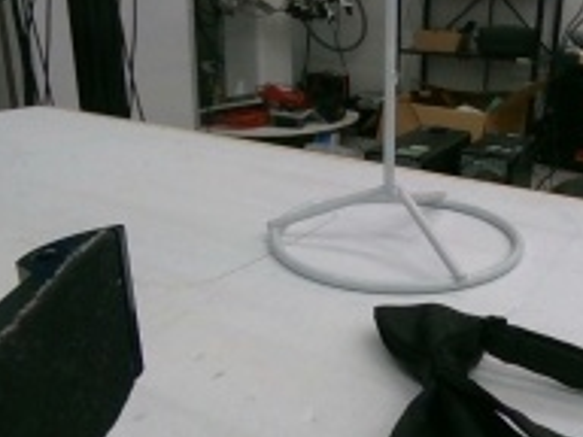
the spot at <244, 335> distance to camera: 267 mm
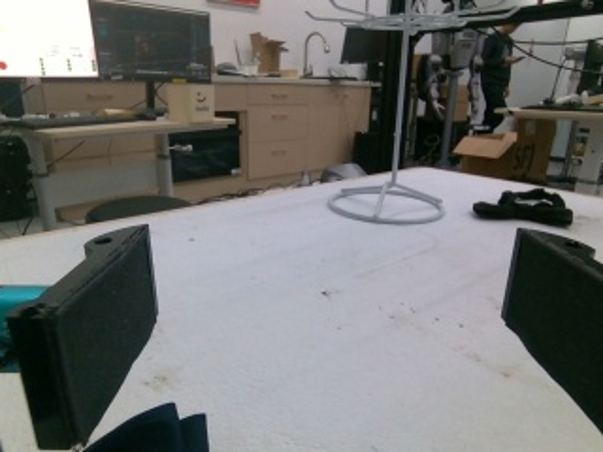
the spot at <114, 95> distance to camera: 2339 mm
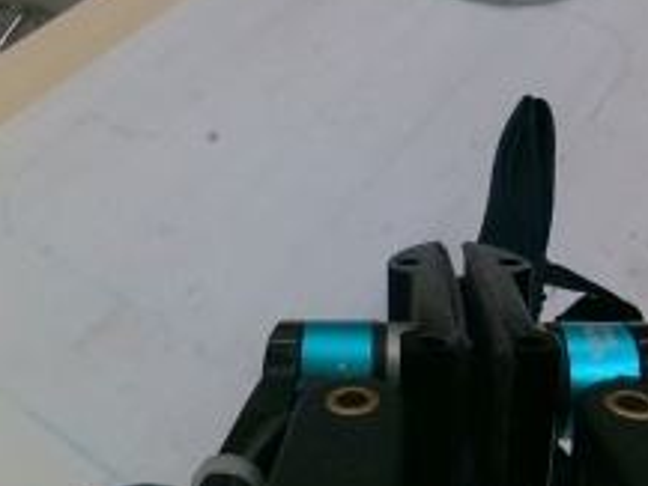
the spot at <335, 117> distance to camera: 332 mm
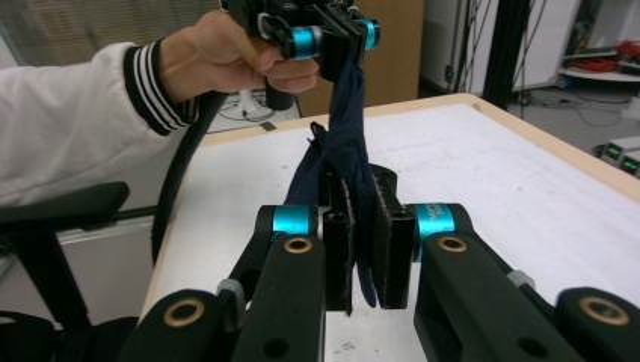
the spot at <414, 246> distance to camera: 80 mm
